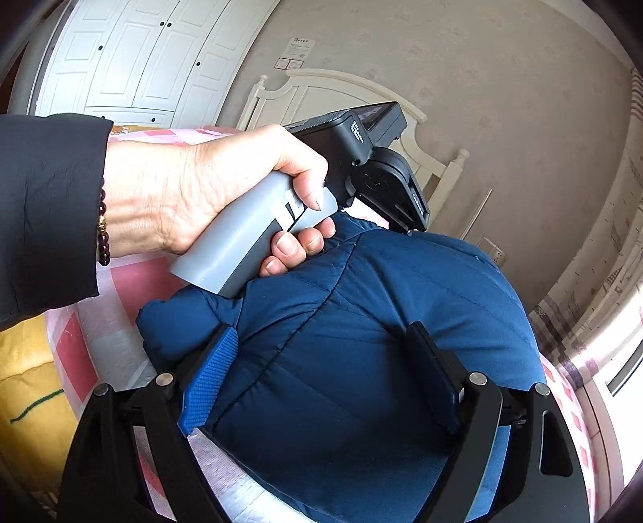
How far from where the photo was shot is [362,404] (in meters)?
0.091

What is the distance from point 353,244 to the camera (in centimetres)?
16.2

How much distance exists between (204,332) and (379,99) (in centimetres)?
140.2

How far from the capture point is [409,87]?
3.404ft

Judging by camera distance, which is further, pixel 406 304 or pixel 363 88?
pixel 363 88

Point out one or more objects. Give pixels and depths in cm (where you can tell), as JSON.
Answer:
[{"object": "jacket", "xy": [382, 306], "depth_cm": 12.4}, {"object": "white wardrobe", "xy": [141, 60]}, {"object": "yellow bag", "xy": [28, 386]}, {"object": "cream headboard", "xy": [346, 93], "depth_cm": 117.3}]

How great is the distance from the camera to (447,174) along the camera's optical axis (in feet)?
3.362

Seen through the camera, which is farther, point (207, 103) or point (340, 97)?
point (207, 103)

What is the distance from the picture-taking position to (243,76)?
5.155 ft

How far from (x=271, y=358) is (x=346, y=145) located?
12.1cm

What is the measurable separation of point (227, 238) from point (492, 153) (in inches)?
51.51

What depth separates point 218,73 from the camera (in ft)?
4.805

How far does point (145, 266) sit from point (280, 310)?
0.433 ft

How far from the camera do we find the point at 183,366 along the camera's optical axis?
3.12 inches

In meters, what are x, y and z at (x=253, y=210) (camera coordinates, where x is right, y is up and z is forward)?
(-0.035, 0.028, 0.119)

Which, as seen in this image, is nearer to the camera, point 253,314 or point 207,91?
point 253,314

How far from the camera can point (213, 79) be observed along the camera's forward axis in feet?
4.842

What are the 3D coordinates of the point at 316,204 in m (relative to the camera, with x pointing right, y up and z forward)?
(-0.004, 0.036, 0.140)
